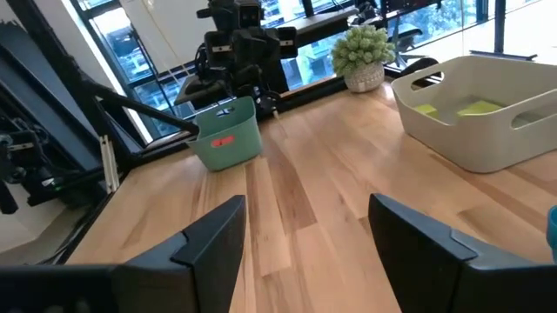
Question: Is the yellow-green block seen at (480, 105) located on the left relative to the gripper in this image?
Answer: nope

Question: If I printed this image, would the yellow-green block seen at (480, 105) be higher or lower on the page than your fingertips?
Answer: The yellow-green block seen at (480, 105) is higher in the image.

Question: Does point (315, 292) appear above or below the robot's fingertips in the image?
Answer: In the image, point (315, 292) is below the robot's fingertips.

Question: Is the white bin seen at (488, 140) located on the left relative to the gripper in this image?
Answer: nope

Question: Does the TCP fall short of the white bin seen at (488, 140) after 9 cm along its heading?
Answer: yep

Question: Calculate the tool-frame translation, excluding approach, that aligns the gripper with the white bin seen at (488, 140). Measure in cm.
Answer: The gripper should go 21.0 cm to the right and 3.4 cm down.

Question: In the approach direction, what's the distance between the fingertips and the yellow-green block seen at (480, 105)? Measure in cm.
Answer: Estimated 33.3 cm.

